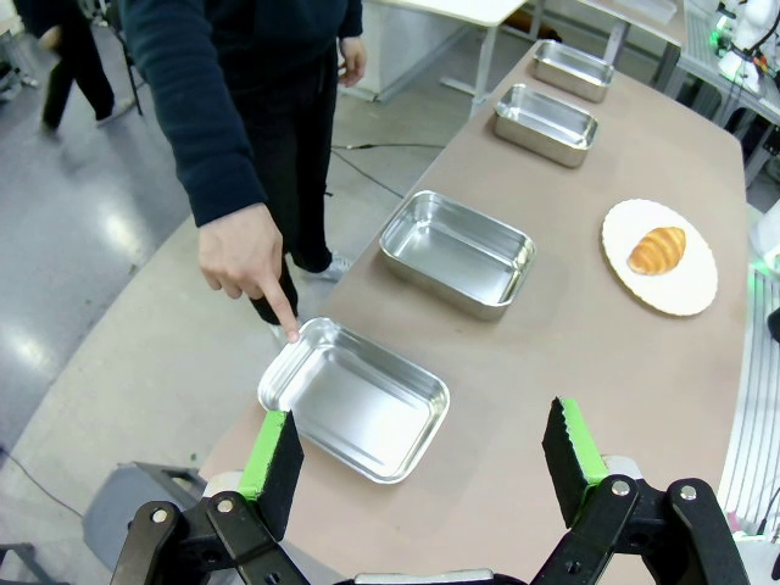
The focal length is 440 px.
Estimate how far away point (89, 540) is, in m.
0.75
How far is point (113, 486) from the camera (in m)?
0.82
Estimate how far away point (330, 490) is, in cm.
44.9
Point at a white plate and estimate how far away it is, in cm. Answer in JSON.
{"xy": [684, 291], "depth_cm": 57.9}
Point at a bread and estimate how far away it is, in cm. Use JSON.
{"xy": [659, 250], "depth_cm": 58.2}
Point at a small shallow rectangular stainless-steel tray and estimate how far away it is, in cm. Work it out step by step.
Location: (367, 405)
Endpoints: (323, 447), (383, 348)
Size in the image = sqrt((383 - 323)**2 + (447 - 348)**2) = 116 px
Real size ~ 13.1 cm
Depth = focal length * real size / size in the image = 440 * 13.1 / 116 = 49.7 cm
